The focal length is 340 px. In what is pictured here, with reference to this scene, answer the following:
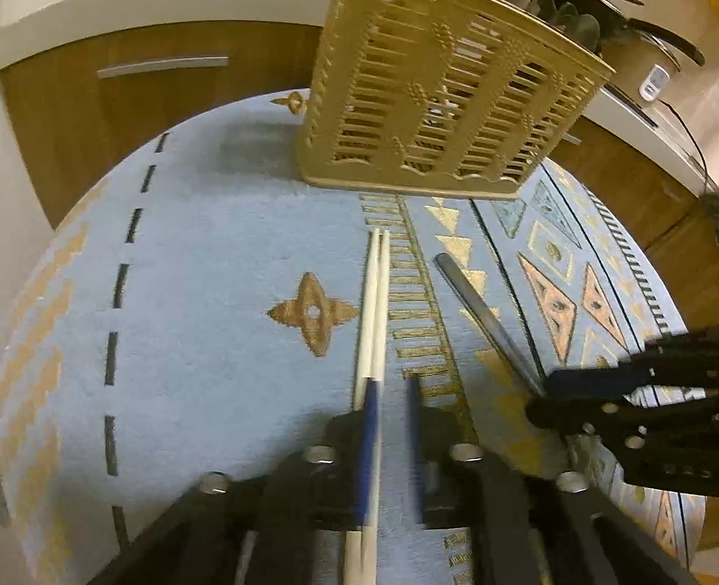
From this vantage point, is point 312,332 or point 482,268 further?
point 482,268

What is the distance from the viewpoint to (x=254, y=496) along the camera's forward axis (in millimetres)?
72

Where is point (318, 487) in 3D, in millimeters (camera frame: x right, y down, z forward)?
(-11, 47, 74)

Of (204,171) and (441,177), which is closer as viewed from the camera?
(204,171)

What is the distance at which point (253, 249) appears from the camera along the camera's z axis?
0.604 ft

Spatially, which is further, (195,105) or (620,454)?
(195,105)

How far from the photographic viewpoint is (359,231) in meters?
0.21

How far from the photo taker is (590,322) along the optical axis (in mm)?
220

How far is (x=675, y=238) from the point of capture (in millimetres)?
670

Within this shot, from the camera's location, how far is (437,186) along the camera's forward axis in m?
0.24

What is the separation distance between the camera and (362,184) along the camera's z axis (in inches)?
8.80

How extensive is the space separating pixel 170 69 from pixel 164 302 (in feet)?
0.85

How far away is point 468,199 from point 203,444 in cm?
24.0

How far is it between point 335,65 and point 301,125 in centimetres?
11.1

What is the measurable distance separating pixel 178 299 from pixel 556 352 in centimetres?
22.7

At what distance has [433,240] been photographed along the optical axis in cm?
21.9

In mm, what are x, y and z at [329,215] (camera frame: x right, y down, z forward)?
(-19, -48, 209)
